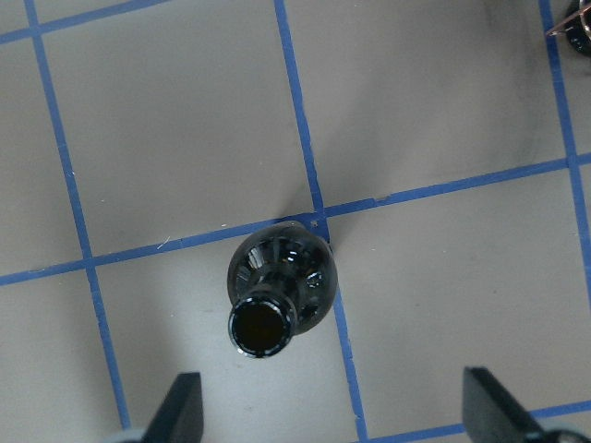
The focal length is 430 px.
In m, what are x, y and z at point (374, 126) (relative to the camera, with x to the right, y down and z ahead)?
(0.071, -0.088, 0.410)

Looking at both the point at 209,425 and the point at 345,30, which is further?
the point at 209,425

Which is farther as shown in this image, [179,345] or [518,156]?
[179,345]

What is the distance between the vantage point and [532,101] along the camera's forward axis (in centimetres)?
40.1

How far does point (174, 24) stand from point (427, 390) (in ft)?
1.438

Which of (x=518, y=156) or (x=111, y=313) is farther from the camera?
(x=111, y=313)

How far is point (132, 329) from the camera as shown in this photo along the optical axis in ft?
1.435

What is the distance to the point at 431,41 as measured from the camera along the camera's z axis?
1.319ft

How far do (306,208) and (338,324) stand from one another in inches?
4.74

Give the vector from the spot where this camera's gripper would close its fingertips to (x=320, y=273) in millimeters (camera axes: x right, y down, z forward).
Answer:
(1, -26, 104)

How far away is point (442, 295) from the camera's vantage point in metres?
0.418

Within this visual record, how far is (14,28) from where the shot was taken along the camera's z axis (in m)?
0.423

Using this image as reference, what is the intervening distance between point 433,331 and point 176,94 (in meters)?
0.344

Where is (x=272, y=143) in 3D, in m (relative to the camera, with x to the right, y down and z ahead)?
(-0.028, -0.074, 0.417)

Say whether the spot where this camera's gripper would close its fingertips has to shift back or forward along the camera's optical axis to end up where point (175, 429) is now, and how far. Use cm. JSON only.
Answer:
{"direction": "back", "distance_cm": 4.6}

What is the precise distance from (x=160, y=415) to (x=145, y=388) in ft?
1.211

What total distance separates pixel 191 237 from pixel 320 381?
0.639 feet

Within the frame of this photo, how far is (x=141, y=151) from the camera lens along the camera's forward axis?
424mm

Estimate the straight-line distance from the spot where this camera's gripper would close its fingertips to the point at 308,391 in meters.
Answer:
0.295

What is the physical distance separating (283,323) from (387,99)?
0.959 ft

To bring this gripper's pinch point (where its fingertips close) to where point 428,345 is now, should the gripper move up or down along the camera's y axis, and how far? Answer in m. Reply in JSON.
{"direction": "down", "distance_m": 0.066}

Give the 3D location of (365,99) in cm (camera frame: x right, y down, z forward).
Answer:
(6.1, -11.5, 40.9)

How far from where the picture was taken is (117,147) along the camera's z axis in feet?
1.396

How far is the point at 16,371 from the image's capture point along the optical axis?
1.467 feet

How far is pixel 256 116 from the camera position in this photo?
416 millimetres
